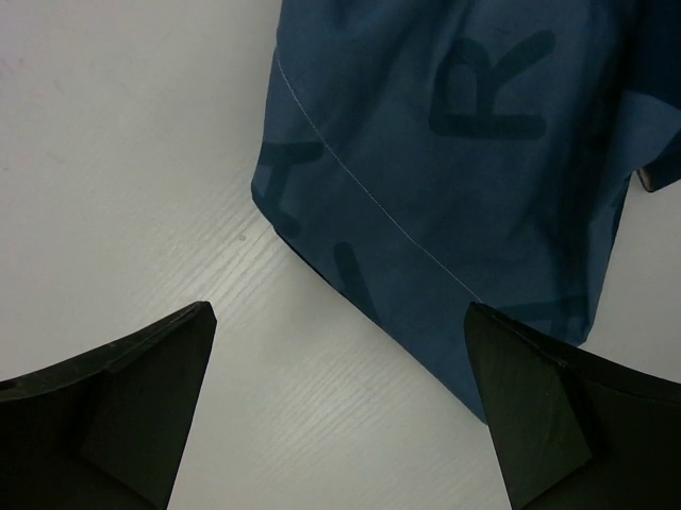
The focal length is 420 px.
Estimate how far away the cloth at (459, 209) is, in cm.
20.6
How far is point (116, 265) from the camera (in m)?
0.226
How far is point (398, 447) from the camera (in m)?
0.240
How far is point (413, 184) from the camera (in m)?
0.216
